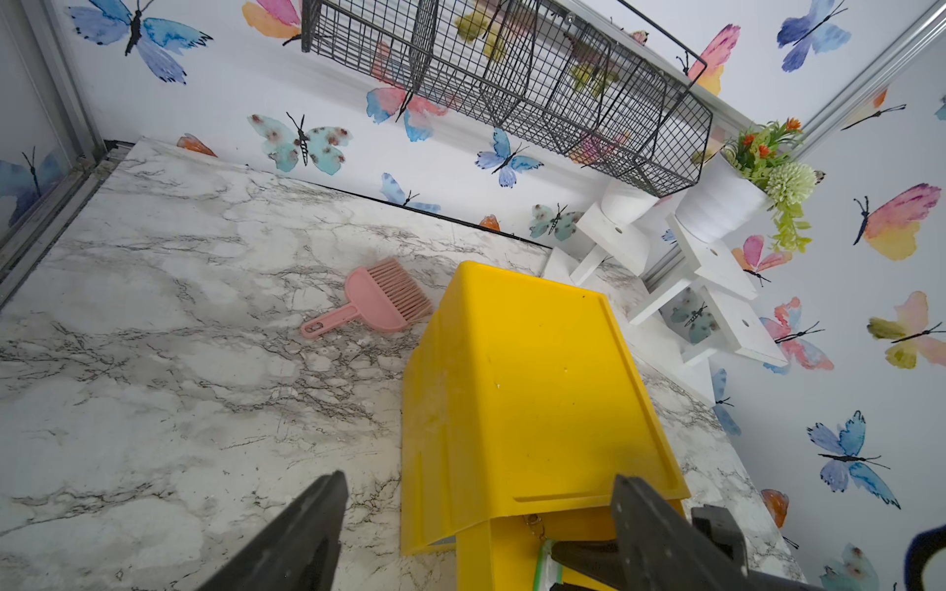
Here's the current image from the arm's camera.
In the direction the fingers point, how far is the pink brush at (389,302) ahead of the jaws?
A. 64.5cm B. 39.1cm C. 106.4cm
B
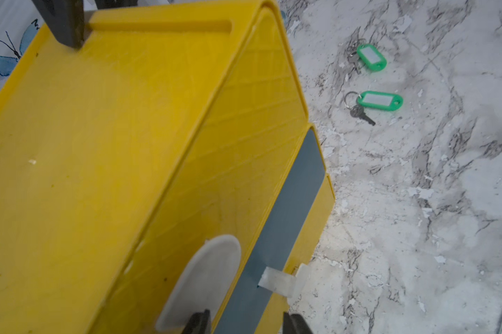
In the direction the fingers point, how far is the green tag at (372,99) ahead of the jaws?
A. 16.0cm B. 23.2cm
B
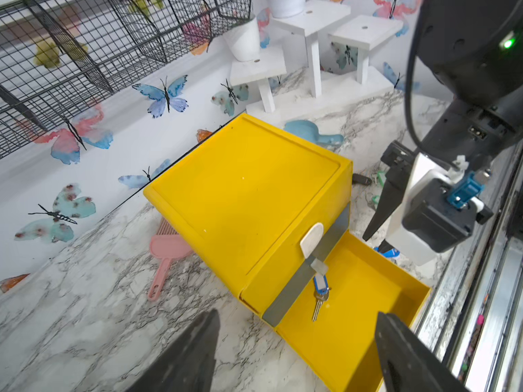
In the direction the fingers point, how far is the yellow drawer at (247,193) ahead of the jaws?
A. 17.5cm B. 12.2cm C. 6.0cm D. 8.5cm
A
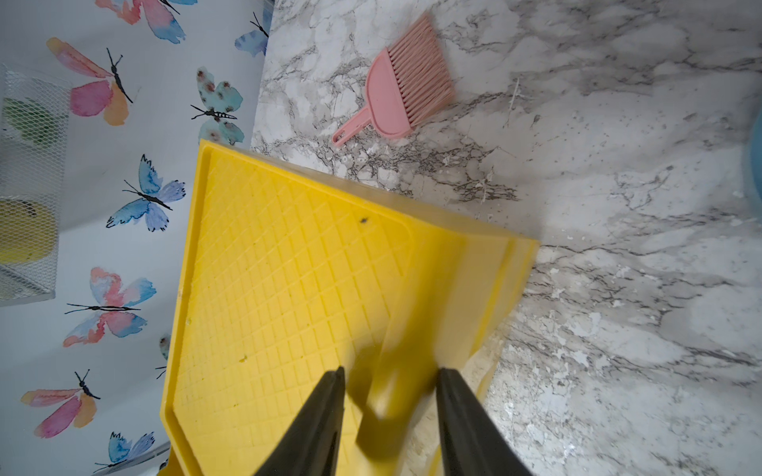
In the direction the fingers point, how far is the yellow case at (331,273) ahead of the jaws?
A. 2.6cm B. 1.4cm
A
